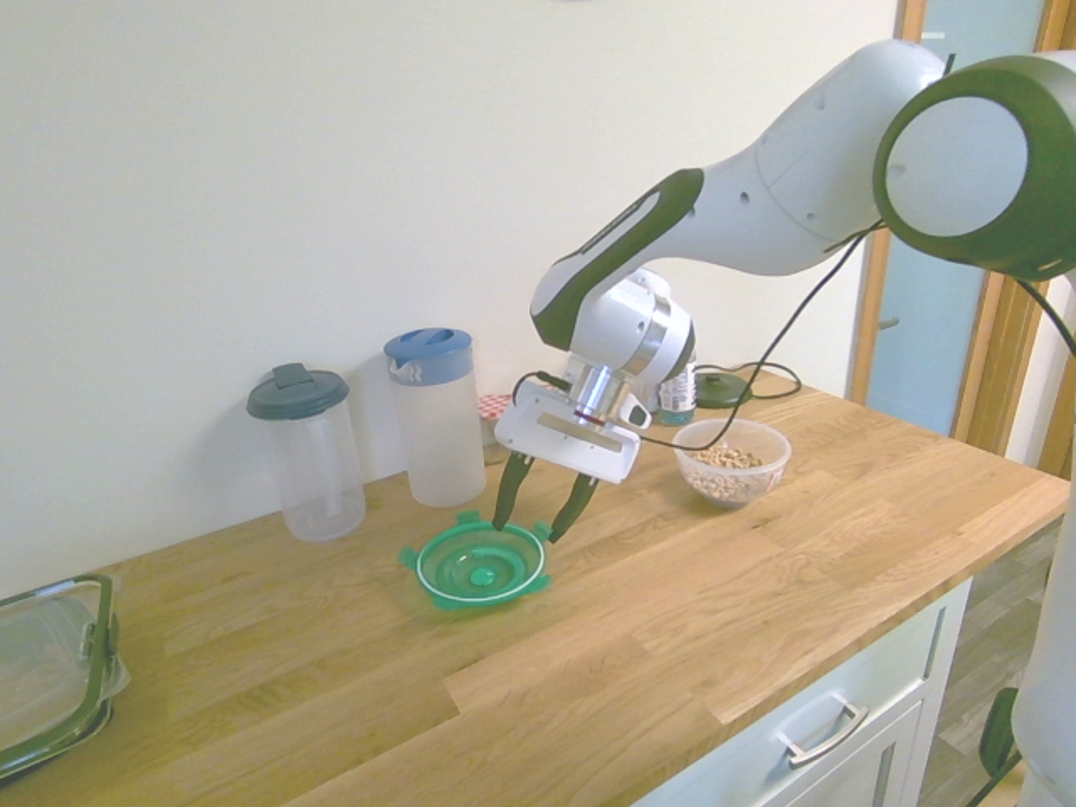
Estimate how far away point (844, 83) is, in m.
0.44
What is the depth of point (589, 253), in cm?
64.4
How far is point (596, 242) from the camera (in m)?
0.64
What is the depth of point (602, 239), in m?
0.63
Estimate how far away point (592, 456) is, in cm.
83.1
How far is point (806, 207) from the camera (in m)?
0.48
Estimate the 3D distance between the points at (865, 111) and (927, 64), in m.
0.05
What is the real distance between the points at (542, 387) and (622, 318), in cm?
14.8
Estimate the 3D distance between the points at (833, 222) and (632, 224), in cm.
16.8
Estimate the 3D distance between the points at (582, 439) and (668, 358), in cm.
17.1
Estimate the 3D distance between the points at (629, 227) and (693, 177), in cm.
7.0
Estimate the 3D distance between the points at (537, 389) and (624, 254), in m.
0.22
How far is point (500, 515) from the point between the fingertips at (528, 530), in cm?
4.9
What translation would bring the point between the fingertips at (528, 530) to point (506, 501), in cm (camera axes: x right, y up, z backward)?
-2.6, 4.1, 3.4
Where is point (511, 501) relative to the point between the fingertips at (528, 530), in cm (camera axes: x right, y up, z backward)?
-2.0, 4.2, 3.9
